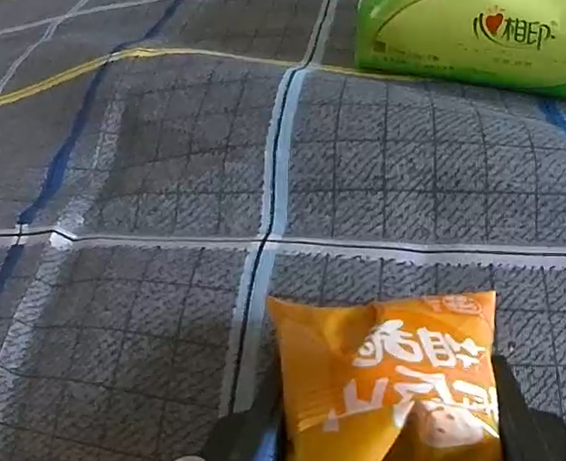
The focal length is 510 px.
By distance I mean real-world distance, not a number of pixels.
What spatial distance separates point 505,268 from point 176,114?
136 mm

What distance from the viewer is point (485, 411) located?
83 millimetres

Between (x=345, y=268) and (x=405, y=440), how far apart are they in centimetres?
7.0

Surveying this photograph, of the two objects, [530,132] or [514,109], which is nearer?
[530,132]

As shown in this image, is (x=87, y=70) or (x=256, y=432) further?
(x=87, y=70)

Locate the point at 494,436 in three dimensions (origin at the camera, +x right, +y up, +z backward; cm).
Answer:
(3.6, -3.7, -7.9)

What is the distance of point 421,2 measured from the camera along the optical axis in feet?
0.59

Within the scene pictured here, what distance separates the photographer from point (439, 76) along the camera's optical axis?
0.20 metres

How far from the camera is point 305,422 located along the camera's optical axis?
0.09 metres

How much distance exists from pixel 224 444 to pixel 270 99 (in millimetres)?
133

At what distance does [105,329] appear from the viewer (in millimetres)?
149

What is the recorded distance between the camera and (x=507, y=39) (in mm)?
172

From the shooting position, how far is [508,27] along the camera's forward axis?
0.17 meters

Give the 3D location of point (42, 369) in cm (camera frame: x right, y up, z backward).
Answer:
(-7.7, -4.2, -14.4)

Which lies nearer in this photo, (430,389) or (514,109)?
(430,389)

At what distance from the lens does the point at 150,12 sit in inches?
12.21

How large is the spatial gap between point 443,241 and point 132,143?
128mm

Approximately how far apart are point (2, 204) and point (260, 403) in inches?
6.63

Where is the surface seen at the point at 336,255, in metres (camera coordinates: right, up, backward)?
(0.016, -0.007, -0.151)

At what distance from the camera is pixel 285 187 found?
0.17 metres

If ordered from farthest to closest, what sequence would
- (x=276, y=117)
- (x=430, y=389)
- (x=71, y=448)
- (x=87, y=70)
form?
1. (x=87, y=70)
2. (x=276, y=117)
3. (x=71, y=448)
4. (x=430, y=389)

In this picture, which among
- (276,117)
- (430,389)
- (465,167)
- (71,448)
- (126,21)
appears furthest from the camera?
(126,21)

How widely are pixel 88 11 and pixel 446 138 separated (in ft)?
1.00
